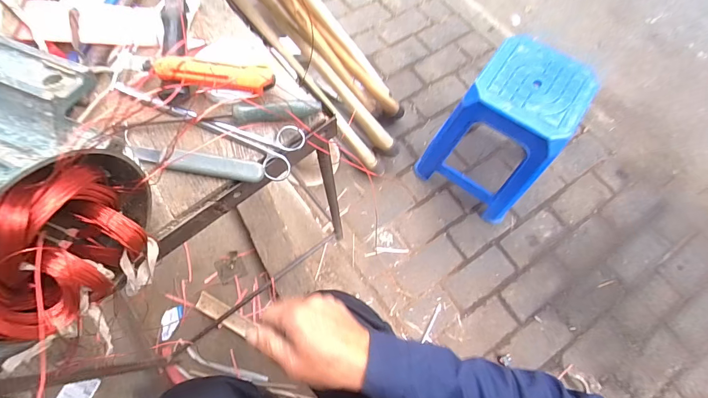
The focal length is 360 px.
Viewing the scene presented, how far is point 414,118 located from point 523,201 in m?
0.515

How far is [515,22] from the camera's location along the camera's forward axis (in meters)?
2.145

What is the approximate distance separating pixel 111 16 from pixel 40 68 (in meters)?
0.276

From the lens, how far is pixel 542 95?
927mm

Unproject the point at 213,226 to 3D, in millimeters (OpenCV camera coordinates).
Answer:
(-399, 79, 1012)

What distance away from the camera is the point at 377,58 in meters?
1.556

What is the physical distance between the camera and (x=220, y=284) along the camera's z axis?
0.974 m

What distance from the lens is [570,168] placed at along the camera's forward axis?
1.378 meters

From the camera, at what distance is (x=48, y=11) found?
0.425m

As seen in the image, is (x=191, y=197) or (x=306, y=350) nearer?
(x=306, y=350)

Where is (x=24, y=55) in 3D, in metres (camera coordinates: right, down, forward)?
(-0.242, -0.106, 0.261)

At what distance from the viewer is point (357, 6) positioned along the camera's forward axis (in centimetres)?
169.5

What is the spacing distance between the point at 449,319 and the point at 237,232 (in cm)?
70.8

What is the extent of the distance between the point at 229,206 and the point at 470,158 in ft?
3.706

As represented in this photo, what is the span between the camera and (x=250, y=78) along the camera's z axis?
0.412m

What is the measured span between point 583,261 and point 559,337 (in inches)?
10.90

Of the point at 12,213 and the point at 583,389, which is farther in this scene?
the point at 583,389

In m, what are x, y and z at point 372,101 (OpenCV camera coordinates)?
(0.069, -0.353, 1.287)

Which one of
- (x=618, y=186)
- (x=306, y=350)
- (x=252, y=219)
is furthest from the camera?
(x=618, y=186)

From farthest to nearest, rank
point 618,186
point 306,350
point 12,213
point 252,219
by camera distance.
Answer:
point 618,186
point 252,219
point 306,350
point 12,213

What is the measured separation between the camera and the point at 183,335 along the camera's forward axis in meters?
0.929

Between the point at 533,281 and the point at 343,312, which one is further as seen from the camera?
the point at 533,281

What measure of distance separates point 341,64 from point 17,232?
0.859 meters
